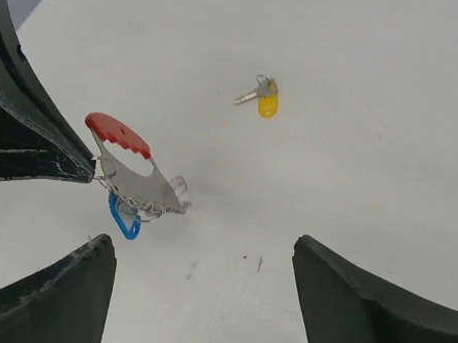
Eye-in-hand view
What's the distance from my viewpoint to the key at pixel (266, 88)? Tell me briefly. Answer: About 464 millimeters.
Relative to my fingertips, how far to the side is the key at pixel (266, 88)? Tell me briefly. Answer: 69 millimeters right, roughly.
